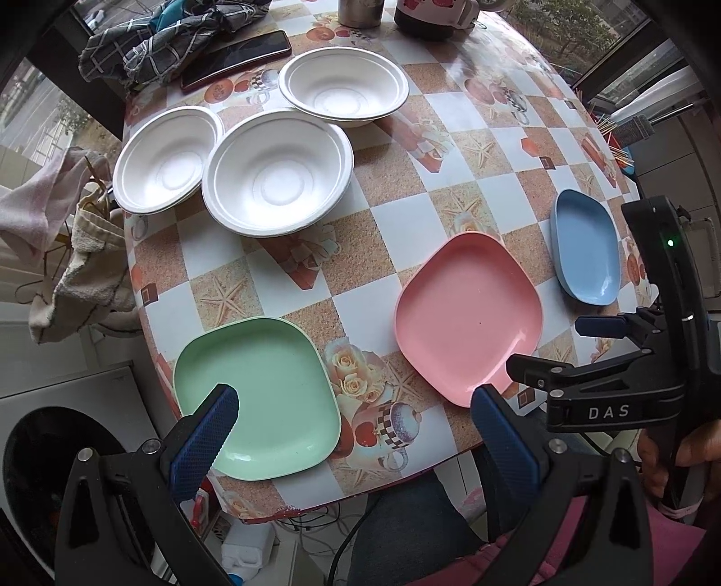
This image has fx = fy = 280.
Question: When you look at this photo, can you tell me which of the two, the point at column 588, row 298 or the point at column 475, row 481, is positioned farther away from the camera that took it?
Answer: the point at column 475, row 481

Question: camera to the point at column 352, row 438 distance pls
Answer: 23.7 cm

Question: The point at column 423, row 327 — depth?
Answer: 24.5 cm

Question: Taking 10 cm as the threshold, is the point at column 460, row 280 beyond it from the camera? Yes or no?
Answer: yes

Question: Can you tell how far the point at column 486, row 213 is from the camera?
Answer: 25.4 cm

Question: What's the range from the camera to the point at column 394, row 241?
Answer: 24.7 cm

